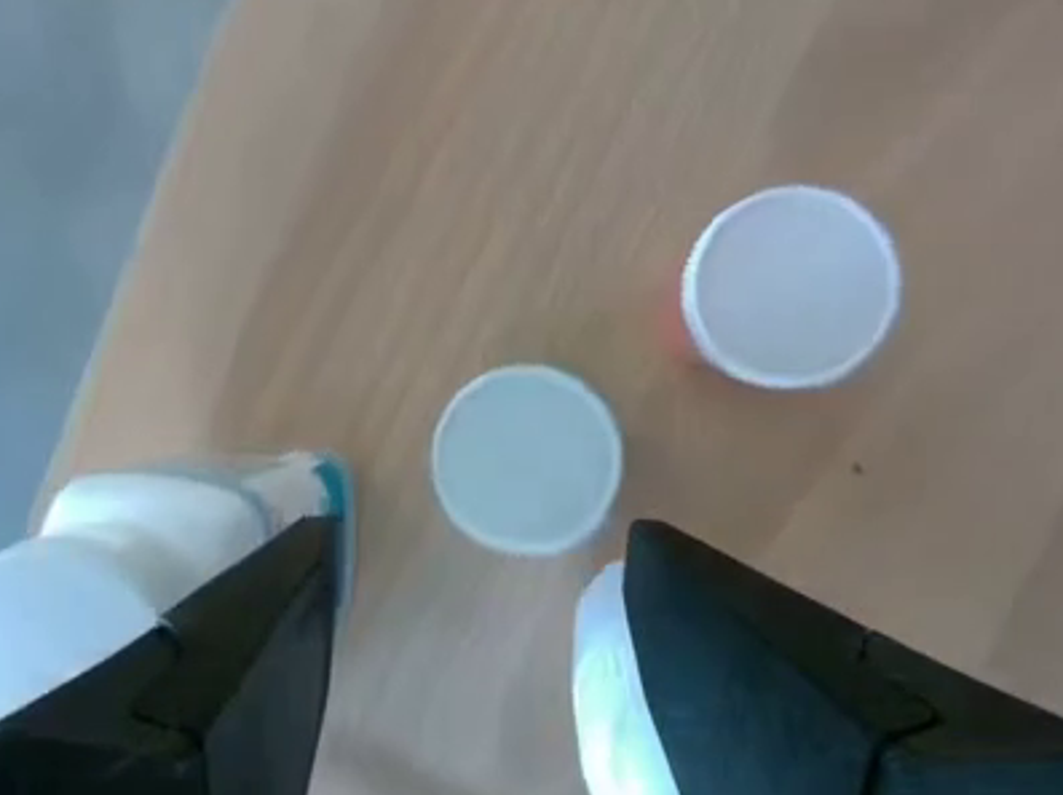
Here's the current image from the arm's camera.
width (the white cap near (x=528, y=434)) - 1.0 in
